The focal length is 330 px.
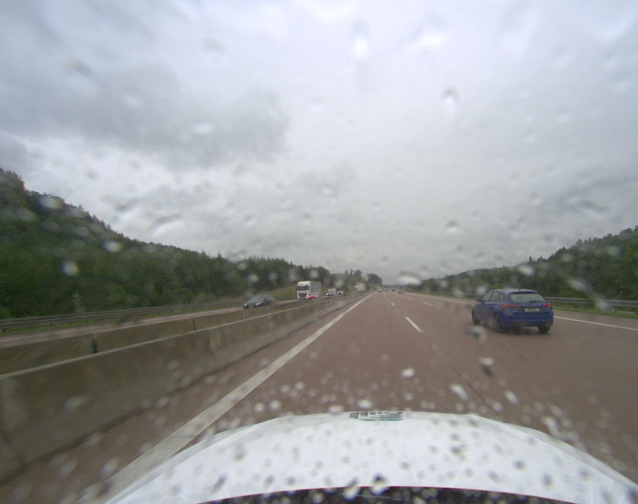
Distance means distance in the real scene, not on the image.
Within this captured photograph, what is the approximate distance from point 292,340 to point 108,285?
1890 inches

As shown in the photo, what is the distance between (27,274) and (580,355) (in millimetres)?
59637

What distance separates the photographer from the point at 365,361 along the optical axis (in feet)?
21.5

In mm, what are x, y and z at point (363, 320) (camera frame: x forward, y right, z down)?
(15440, 2226, 3257)

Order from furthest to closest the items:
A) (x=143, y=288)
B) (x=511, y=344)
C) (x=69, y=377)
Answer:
(x=143, y=288), (x=511, y=344), (x=69, y=377)

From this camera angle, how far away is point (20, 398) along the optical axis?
3.31m

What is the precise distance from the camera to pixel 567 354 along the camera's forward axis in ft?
20.5

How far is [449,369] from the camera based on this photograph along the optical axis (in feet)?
18.1

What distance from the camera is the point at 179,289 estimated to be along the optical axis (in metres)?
62.0

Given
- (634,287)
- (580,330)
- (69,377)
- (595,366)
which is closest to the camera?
(69,377)

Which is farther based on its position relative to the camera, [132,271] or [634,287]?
[132,271]

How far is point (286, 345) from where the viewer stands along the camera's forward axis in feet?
29.4

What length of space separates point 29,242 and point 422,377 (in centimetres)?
7196

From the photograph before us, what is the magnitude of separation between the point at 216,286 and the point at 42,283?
3581 cm

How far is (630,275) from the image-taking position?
3819 centimetres

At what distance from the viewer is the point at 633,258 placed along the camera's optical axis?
124 ft

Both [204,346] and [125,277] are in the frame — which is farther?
[125,277]

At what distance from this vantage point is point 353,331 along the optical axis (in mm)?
11603

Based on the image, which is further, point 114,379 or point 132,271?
point 132,271

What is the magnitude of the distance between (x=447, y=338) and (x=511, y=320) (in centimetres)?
196

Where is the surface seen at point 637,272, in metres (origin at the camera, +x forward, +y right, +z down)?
(38.40, 43.49, 2.46)

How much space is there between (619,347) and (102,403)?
9.93 m

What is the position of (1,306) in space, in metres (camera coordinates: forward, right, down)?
(36.79, -29.96, 5.51)
